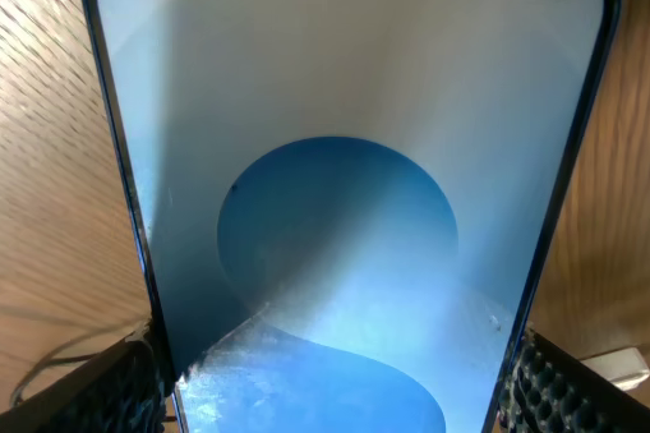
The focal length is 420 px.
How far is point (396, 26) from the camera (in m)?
0.062
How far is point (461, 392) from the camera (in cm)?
9.4
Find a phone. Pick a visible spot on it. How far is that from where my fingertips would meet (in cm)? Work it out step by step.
Where the fingertips would meet: pixel (335, 350), depth ≈ 9.5 cm
Phone: pixel (349, 109), depth ≈ 6.7 cm
Forward = object depth − fingertip depth = 6.7 − 9.5 = -2.8 cm
Right of the fingertips ≈ 0.3 cm
Down from the fingertips ≈ -4.9 cm
Straight-line distance = √(forward² + right² + down²) = √((-2.8)² + 0.3² + (-4.9)²) = 5.7 cm
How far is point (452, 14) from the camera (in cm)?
6.1
